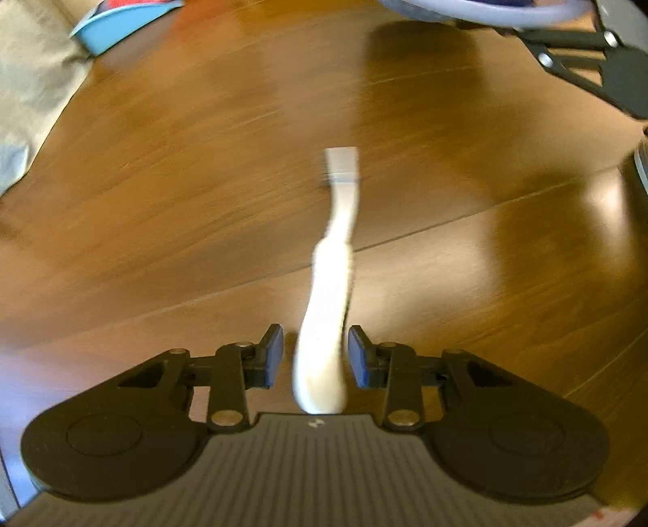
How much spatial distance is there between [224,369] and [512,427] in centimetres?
8.1

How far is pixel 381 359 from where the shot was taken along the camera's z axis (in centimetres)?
10.9

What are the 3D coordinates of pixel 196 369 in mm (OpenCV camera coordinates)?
(-43, 32, 92)

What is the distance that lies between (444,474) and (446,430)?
13 mm

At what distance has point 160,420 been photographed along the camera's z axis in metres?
0.06

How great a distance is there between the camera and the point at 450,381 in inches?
3.23

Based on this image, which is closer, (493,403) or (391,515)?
(391,515)

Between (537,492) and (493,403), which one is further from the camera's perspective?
(493,403)

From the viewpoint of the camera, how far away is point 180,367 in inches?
3.35

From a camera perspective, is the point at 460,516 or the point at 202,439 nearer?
the point at 460,516

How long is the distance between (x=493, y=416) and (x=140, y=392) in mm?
89

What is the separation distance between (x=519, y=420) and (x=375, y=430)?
0.114 feet

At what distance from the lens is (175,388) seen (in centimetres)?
7.4

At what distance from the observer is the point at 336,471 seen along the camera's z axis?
4.9 centimetres

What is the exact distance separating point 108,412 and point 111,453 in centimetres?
1.5

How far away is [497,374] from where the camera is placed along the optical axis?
0.08 metres

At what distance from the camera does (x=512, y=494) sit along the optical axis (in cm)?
3.6

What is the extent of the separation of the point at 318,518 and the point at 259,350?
8.0 centimetres

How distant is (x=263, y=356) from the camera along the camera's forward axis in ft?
0.36

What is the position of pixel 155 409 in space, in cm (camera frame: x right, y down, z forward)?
(-4.1, 3.3, 6.1)

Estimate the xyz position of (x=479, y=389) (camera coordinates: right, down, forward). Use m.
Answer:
(0.042, 0.031, 0.071)
